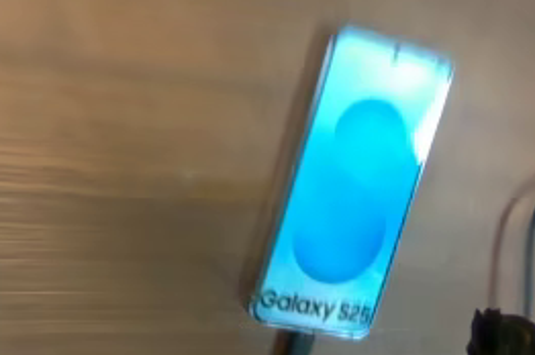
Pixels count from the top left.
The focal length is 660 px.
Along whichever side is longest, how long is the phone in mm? 150 mm
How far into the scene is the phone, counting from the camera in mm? 321 mm
